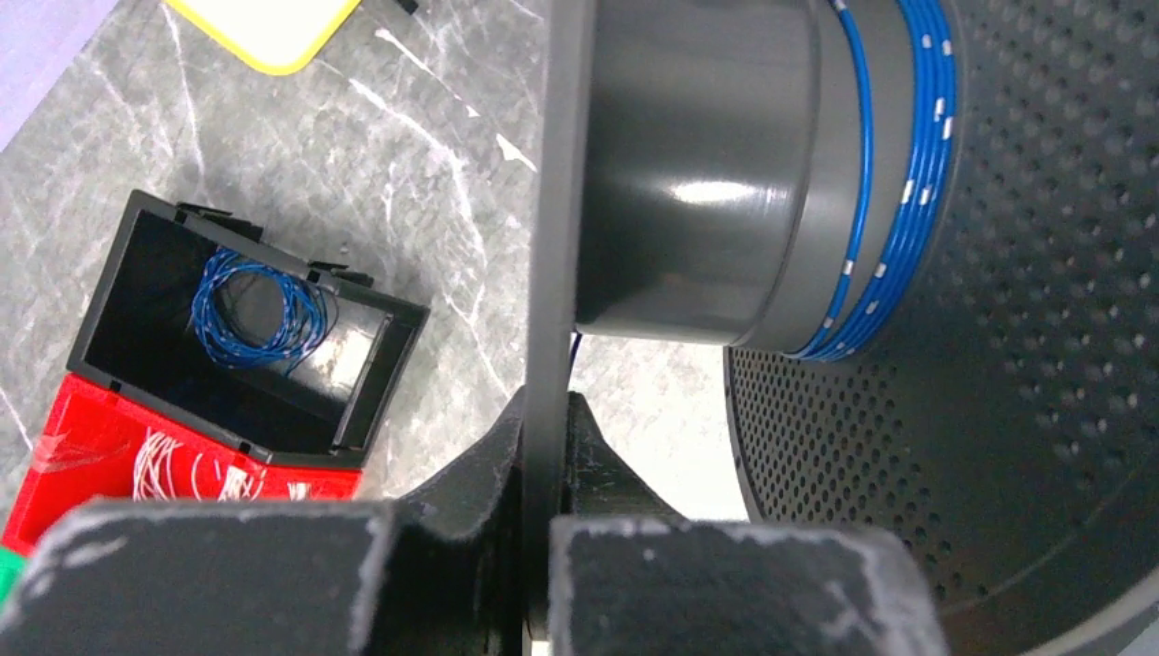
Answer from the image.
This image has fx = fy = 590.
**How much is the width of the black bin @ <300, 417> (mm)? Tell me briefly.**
Maybe 121 mm.

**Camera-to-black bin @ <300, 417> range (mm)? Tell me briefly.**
Close to 412 mm.

